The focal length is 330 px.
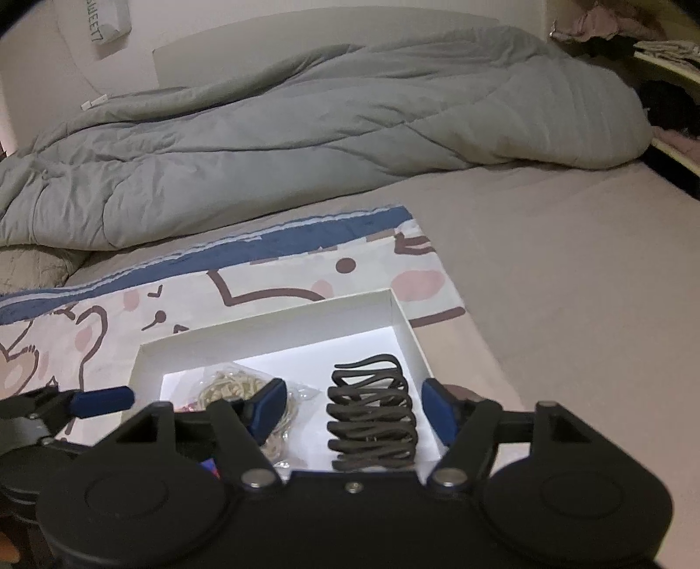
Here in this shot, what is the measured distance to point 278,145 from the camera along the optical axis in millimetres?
515

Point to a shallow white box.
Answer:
(271, 326)

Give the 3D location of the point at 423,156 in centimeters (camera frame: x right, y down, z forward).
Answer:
(12.4, -27.5, 56.0)

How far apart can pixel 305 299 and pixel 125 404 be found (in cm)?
22.7

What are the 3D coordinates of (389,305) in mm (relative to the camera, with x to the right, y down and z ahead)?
(31, 2, 310)

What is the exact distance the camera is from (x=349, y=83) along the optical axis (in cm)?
57.5

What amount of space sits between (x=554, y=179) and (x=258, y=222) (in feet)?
1.948

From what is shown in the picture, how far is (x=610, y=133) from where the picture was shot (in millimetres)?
547

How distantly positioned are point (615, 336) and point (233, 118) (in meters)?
0.719

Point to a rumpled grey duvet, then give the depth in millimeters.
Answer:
(306, 123), 517 millimeters

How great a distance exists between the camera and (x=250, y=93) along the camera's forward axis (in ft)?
2.218

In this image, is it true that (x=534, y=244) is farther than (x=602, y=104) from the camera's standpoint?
No

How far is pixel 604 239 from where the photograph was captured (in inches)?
16.26

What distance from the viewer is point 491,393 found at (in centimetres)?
24.4

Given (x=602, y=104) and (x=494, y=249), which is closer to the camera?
(x=494, y=249)

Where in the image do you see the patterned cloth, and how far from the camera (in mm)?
(88, 324), 356 mm

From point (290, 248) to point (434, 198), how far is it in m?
0.261

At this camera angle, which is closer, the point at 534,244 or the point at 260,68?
the point at 534,244

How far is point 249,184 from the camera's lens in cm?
51.2

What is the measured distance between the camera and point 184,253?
18.46 inches
